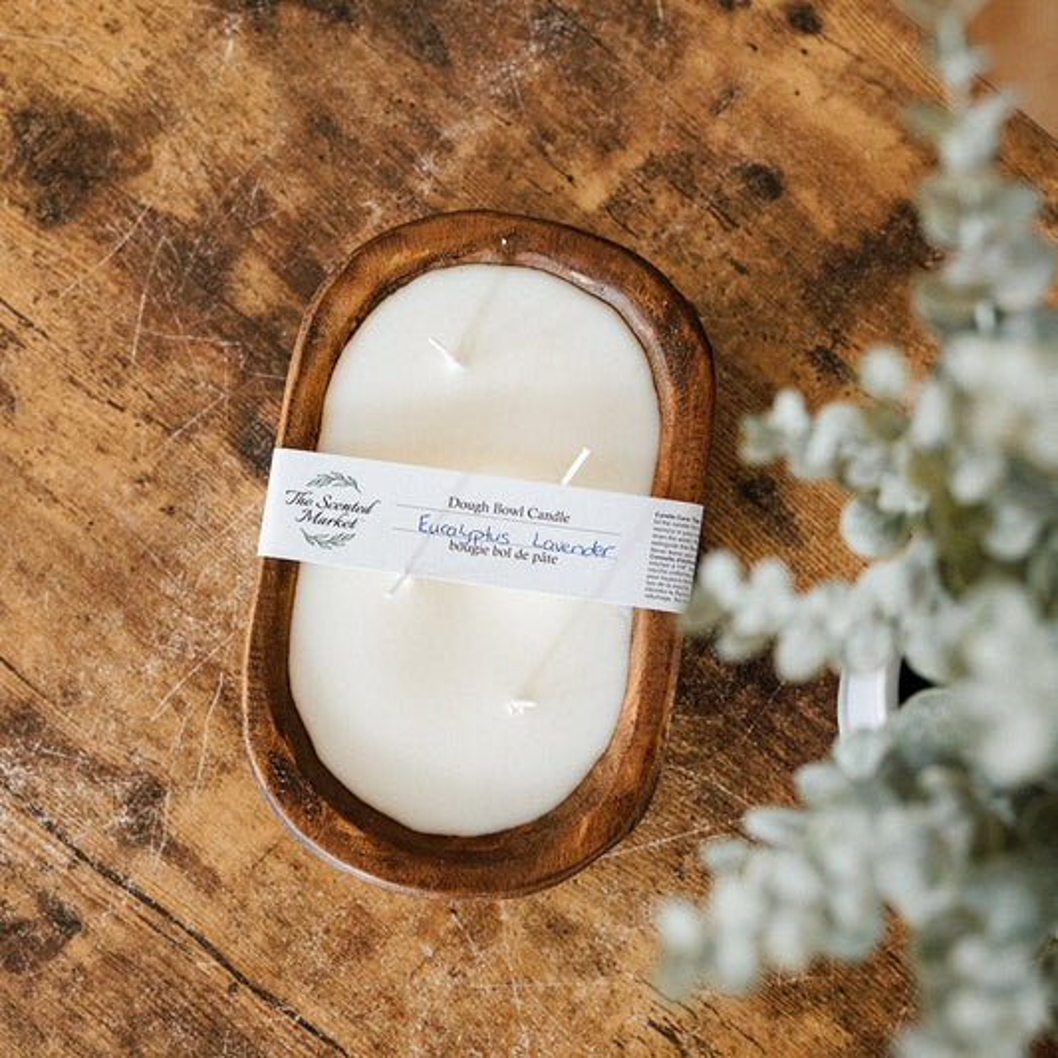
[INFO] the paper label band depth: 46.6 centimetres
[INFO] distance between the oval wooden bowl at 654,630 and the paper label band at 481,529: 5.9 centimetres
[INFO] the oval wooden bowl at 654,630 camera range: 45.8 centimetres
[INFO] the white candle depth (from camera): 46.7 centimetres
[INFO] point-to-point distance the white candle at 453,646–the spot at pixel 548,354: 9.1 centimetres
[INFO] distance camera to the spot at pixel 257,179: 52.6 centimetres
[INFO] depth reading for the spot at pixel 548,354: 47.0 centimetres
